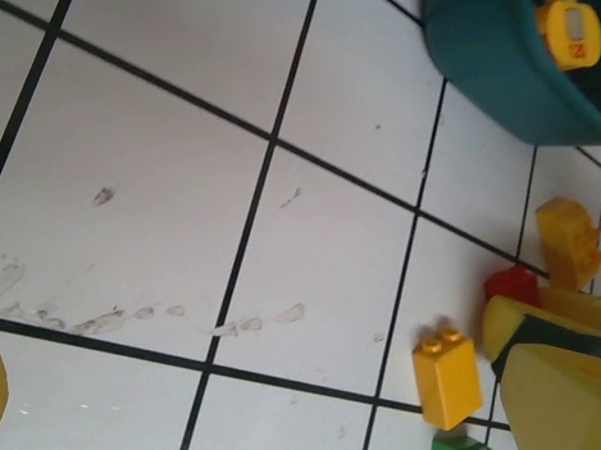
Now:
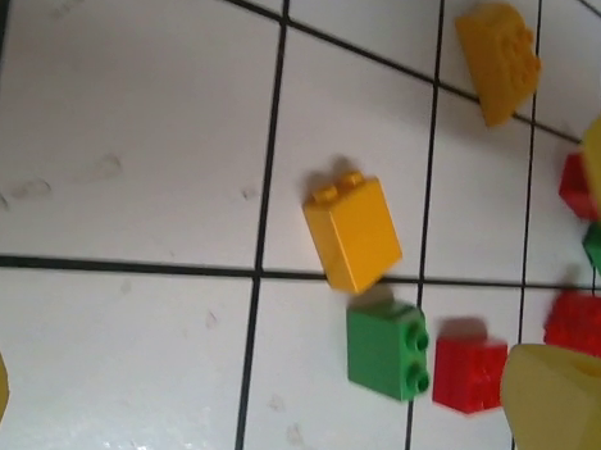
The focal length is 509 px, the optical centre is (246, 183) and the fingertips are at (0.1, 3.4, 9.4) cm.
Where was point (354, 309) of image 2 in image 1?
[438, 439]
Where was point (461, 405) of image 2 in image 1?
out of view
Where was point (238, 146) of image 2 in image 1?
[376, 303]
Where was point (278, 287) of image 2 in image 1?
[388, 414]
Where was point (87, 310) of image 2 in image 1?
[269, 414]
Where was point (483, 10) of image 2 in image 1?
[558, 205]
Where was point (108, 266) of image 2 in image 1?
[286, 383]
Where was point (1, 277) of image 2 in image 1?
[226, 383]
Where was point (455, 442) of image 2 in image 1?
out of view
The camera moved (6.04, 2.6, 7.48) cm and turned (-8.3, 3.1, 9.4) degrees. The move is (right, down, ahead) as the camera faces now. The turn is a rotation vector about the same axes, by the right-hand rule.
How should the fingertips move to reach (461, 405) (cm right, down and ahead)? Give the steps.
In image 1: out of view, so can't triangulate
Depth ~ 24.1 cm
Right of the camera = (x - centre x) * depth / focal length = (461 - 246) * 24.1 / 509 = 10.2 cm
Down from the camera = (y - centre y) * depth / focal length = (405 - 183) * 24.1 / 509 = 10.5 cm
Offset = (right, down, depth) - fingertips = (10.2, 10.5, 24.1) - (0.1, 3.4, 9.4) = (10.1, 7.1, 14.7) cm
Would closing now pinch that exact spot? no
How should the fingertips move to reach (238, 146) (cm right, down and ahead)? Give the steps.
In image 1: (376, 303)
Lens distortion: small
Without the rotation = (376, 303) rotated by (8.3, -3.1, -9.4) degrees = (356, 207)
Parallax in x = 356 - 238 = 118 px
Pixels from centre = 356 - 246 = 110 px
Depth = (focal length * move right - pixels from centre * move ahead) / parallax = (509 * 6.04 - 110 * 7.48) / 118 = (3074.36 - 822.8) / 118 = 2251.56 / 118 = 19.1 cm
Right of the camera = (x - centre x) * depth / focal length = (238 - 246) * 19.1 / 509 = -0.3 cm
Down from the camera = (y - centre y) * depth / focal length = (146 - 183) * 19.1 / 509 = -1.4 cm
Offset = (right, down, depth) - fingertips = (-0.3, -1.4, 19.1) - (0.1, 3.4, 9.4) = (-0.4, -4.8, 9.7) cm
Would closing now pinch that exact spot? no
